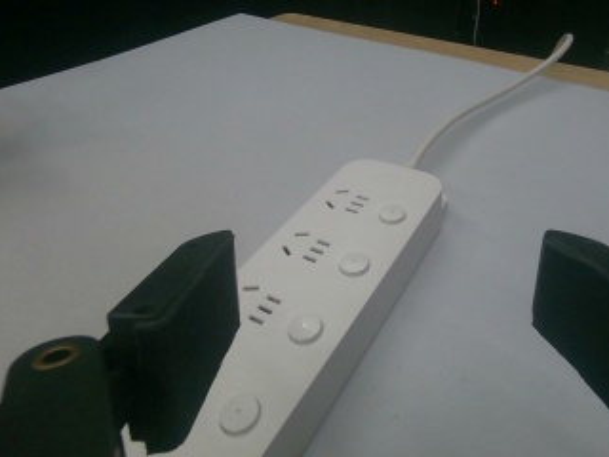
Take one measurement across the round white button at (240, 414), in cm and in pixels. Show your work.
Physical span ~ 1.3 cm
Edges: (228, 401), (252, 426)
Span in the image = sqrt((252 - 228)**2 + (426 - 401)**2) = 35 px
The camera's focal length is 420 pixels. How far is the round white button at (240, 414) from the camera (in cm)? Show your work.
Depth = focal length * physical span / span in the image = 420 * 1.3 / 35 = 15.6 cm
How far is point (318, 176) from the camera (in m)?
0.319
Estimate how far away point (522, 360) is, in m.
0.192
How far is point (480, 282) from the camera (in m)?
0.230
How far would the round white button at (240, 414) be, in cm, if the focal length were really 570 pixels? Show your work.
Depth = focal length * physical span / span in the image = 570 * 1.3 / 35 = 21.2 cm
